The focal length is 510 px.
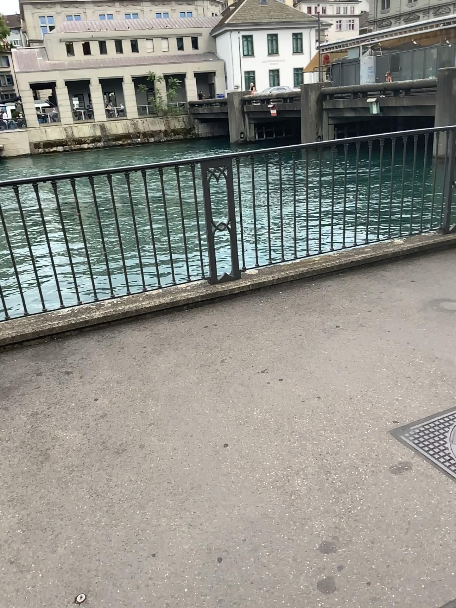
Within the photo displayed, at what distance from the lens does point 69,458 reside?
240 centimetres

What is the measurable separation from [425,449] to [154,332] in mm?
2040

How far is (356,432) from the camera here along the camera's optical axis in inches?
94.6

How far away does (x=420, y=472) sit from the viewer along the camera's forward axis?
2104 millimetres

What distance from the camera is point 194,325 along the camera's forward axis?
3.72 meters

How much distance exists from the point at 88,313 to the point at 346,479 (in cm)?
241

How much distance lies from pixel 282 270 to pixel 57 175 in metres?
2.06

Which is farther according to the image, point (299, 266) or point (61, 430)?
point (299, 266)

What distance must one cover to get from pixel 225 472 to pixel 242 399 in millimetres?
595

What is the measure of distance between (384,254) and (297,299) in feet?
4.23

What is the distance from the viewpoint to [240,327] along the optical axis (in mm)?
3623

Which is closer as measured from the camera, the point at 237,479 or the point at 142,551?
the point at 142,551

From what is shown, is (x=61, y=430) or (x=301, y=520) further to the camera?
(x=61, y=430)

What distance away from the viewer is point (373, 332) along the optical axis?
11.1ft

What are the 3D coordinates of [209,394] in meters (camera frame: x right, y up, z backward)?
(-0.10, -0.54, -2.83)

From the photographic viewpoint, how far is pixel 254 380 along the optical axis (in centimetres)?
294

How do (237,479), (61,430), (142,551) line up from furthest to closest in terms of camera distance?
(61,430) → (237,479) → (142,551)

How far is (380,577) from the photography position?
167 cm

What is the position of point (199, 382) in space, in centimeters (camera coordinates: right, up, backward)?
(-16, -50, -296)

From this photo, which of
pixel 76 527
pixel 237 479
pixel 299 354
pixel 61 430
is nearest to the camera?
pixel 76 527

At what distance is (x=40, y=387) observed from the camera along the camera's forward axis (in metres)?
3.06

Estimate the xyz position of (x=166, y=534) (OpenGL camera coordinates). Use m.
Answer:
(-0.23, -0.90, -1.92)

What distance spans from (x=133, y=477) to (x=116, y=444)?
278mm
